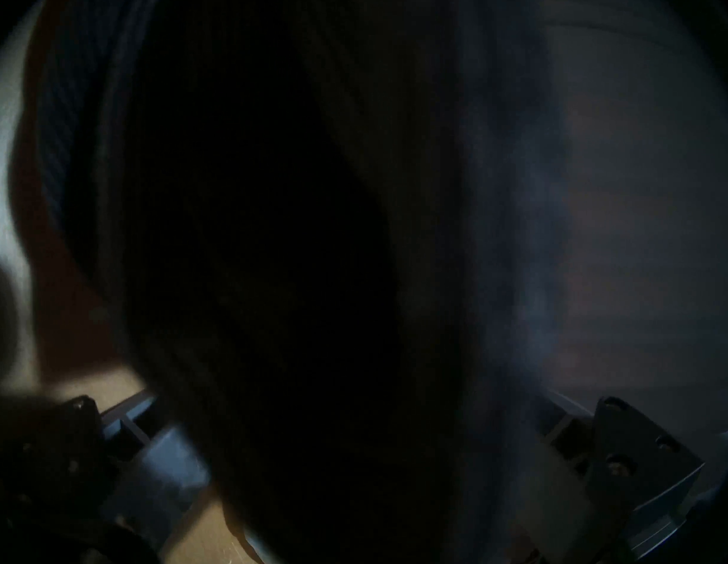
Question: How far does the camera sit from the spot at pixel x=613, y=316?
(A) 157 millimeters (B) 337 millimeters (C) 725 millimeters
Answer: (C) 725 millimeters

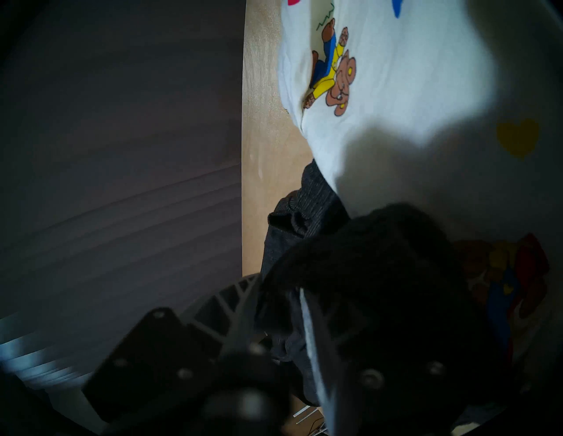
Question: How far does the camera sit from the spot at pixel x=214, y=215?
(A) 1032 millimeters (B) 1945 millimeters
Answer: (A) 1032 millimeters

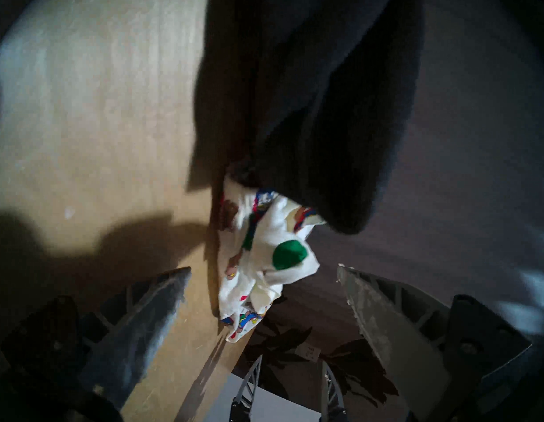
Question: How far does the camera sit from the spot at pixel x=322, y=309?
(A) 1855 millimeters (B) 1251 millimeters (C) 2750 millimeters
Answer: (B) 1251 millimeters

